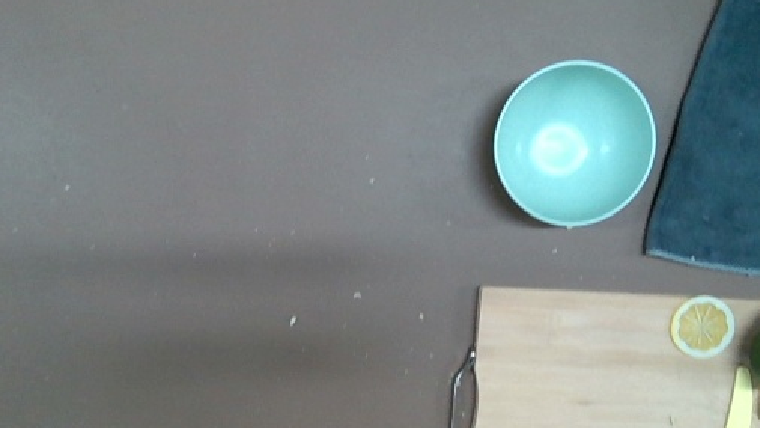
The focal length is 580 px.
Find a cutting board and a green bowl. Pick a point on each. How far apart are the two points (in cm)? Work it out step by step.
Cutting board: pixel (592, 406), depth ≈ 55.3 cm
Green bowl: pixel (575, 139), depth ≈ 51.7 cm
Gap in the image plane ≈ 24.7 cm
Depth gap = 55.3 - 51.7 = 3.6 cm
Straight-line distance = sqrt(gap in the image plane^2 + depth gap^2) = sqrt(24.7^2 + 3.6^2) = 25.0 cm
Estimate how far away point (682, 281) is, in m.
0.544
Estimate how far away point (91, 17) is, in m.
0.522
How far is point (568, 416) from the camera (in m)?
0.555
